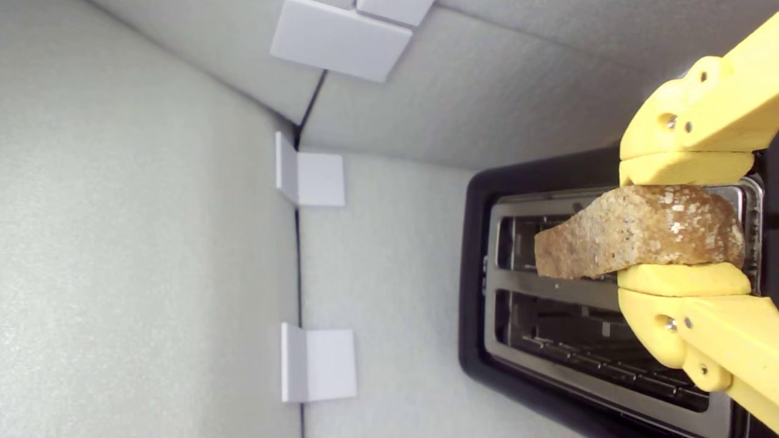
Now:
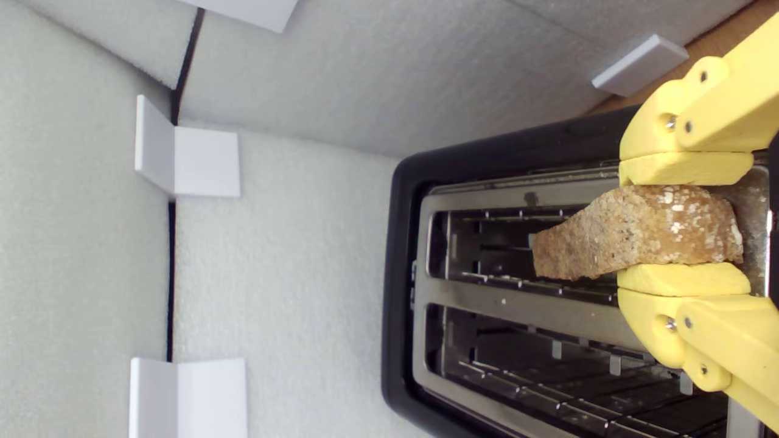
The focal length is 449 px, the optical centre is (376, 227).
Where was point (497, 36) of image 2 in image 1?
[556, 71]
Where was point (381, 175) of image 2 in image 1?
[457, 185]
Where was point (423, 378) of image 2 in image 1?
[492, 347]
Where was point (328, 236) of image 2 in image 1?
[412, 236]
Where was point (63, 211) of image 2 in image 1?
[239, 218]
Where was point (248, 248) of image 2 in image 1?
[352, 245]
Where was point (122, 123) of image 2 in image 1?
[266, 153]
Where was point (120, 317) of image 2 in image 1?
[272, 293]
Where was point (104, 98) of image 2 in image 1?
[255, 136]
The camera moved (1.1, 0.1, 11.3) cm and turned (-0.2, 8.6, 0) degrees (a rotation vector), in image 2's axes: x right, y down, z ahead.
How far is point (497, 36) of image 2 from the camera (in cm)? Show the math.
Match in image 1: (556, 71)
Lens distortion: small
Without the rotation = (556, 71) rotated by (0.2, -8.6, 0) degrees = (482, 77)
Shift in y = 77 - 36 = 41 px
Pixels from centre = 77 - 227 = -150 px
Depth = (focal length · move down - pixels from centre · move ahead) / shift = (449 · 0.1 - (-150) · 11.3) / 41 = (44.9 - (-1695)) / 41 = 1739.9 / 41 = 42.4 cm
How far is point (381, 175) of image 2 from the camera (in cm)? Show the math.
Match in image 1: (457, 185)
Lens distortion: small
Without the rotation = (457, 185) rotated by (0.2, -8.6, 0) degrees = (389, 184)
Shift in y = 184 - 175 = 9 px, too small to triangulate
Estimated depth ≈ 57.6 cm
